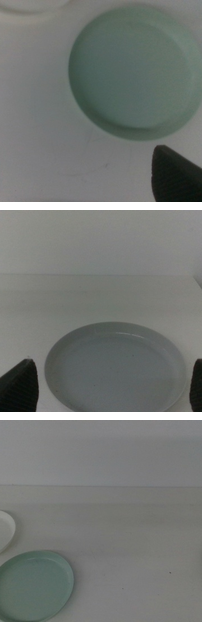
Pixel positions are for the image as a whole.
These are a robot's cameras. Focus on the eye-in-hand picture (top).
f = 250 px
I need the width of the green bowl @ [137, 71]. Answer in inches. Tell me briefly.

For the green bowl @ [137, 71], the width is 7.5 inches.

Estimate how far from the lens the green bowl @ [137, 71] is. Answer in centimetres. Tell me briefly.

The green bowl @ [137, 71] has a depth from the camera of 35.1 centimetres.

